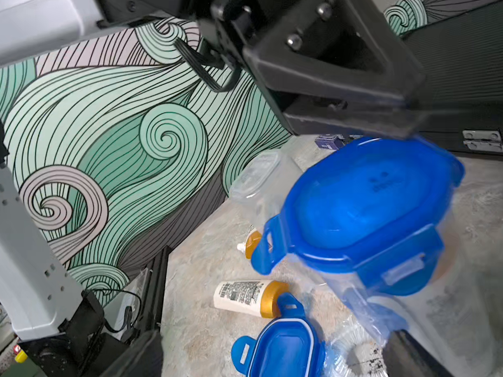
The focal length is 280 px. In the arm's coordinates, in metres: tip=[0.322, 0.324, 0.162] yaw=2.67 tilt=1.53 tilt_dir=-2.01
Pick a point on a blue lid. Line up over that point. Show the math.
Blue lid: at (281, 359)
Where the gripper would land: below the picture
Offset right in the picture ≈ -0.094 m
Offset up in the picture ≈ 0.103 m
Picture right, in the arm's axes = (cos(yaw), sin(yaw)) = (cos(2.67), sin(2.67)) = (-0.891, 0.454)
Picture up, in the arm's axes = (-sin(yaw), cos(yaw)) = (-0.454, -0.891)
Move = offset right * picture right + offset up * picture up = -0.094 * (-0.891, 0.454) + 0.103 * (-0.454, -0.891) = (0.037, -0.134) m
Goal = tip + move = (0.322, 0.324) + (0.037, -0.134) = (0.359, 0.190) m
Distance to move = sqrt(0.037^2 + (-0.134)^2) = 0.139 m
Lined up to begin with (within 0.02 m)? 0.139 >= 0.02, so no
